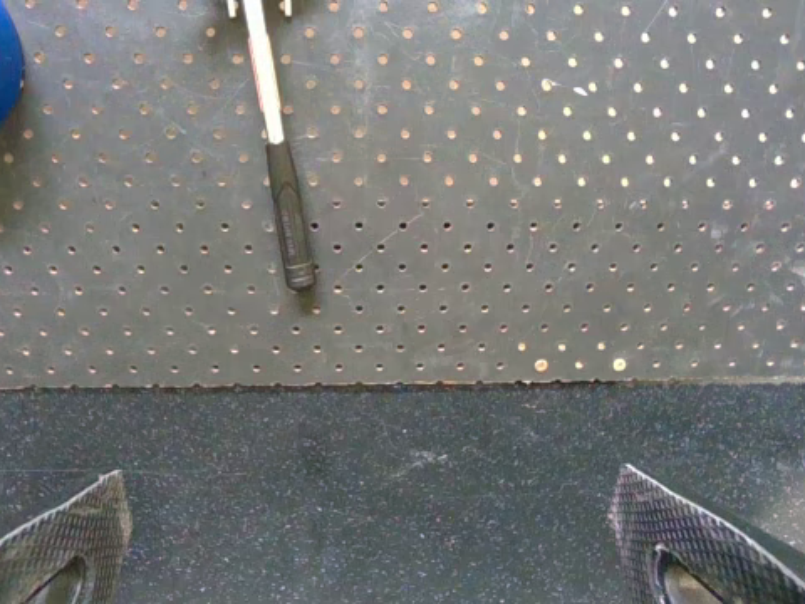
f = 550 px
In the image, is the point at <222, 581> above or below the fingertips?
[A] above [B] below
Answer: B
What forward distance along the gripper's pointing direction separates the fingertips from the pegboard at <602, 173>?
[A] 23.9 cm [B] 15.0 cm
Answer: A
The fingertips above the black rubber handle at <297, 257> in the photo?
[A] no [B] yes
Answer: A
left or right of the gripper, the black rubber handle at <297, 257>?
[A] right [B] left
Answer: B
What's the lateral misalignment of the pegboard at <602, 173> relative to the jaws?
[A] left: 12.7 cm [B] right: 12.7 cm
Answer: B
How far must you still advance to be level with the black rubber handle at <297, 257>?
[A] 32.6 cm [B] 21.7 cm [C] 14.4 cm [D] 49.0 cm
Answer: B
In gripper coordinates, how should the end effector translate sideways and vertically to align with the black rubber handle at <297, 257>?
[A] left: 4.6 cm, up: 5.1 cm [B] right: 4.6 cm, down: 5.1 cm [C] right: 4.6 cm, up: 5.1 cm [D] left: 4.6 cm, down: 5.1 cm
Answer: D
